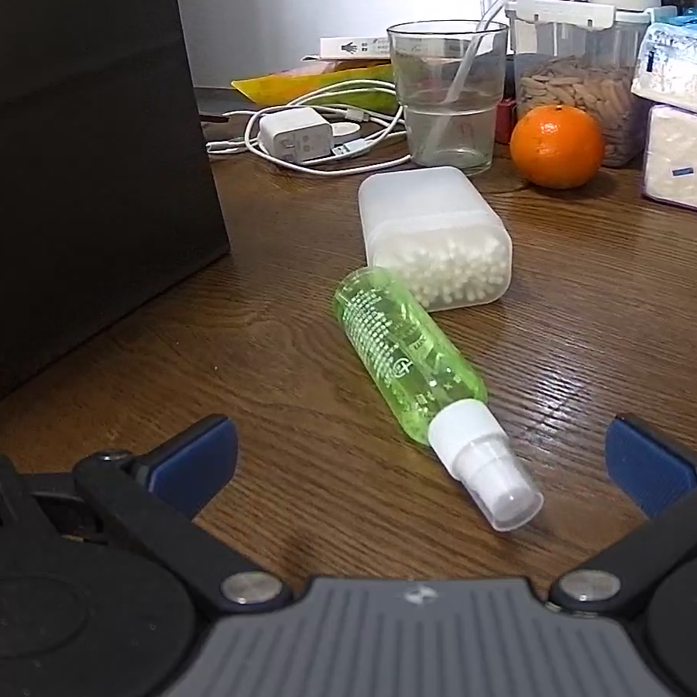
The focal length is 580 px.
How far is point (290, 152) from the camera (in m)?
0.439
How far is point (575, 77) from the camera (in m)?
0.402
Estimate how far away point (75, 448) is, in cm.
19.8
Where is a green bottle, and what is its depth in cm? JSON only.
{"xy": [432, 390], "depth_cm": 18.8}
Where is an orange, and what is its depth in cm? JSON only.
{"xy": [557, 149], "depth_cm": 36.3}
